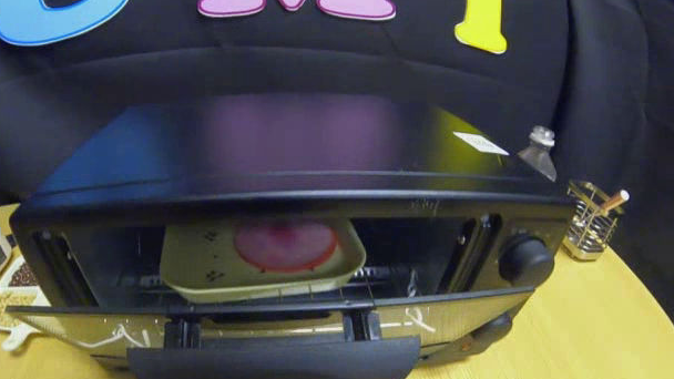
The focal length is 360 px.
Prompt: Where in the image do you see the cream tray, and how far from the camera (in inches)? Write 'none' for anything that's not in the picture.
Response: [205, 267], 9 inches

Prompt: Report the depth value at the spot at [197, 86]. I need it in inches. No need to be exact.
Response: 26

Prompt: how far is it the spot at [416, 377] to the spot at [227, 29]
I need it in inches. No need to be exact.
Response: 27

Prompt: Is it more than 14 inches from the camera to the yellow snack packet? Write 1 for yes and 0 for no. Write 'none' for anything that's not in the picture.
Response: none

